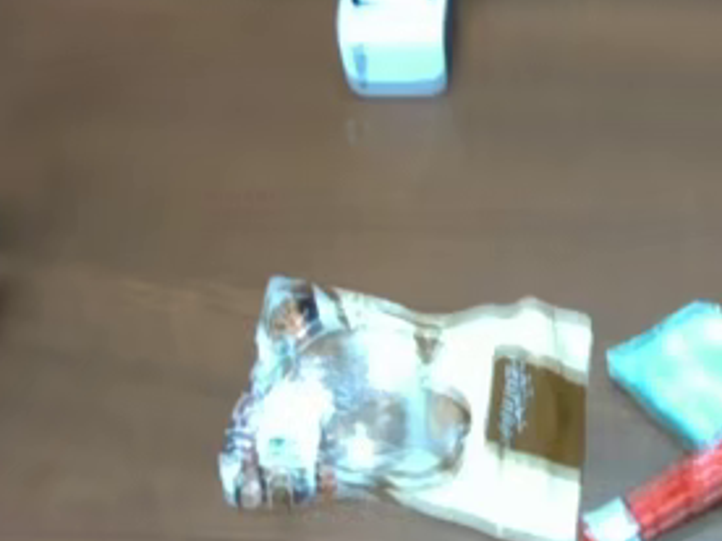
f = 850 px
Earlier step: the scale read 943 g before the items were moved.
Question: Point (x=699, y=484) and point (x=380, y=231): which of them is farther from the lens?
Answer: point (x=380, y=231)

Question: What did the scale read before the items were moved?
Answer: The scale read 943 g.

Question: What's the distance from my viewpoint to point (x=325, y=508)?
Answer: 52.2 centimeters

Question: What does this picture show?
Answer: It shows a crumpled, shiny pouch and a few other small items on a brown surface.

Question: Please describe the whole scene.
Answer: A crumpled cream and silvery pouch with a brown label lies on a brown surface. To its right are a light turquoise item and a red item with a white end, both cut off by the frame. A white object with rounded corners is partly visible at the top.

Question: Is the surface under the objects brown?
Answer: Yes, the surface is brown.

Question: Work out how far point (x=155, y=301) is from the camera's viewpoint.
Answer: 65.8 centimeters

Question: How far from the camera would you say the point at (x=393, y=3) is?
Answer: 71.1 centimeters

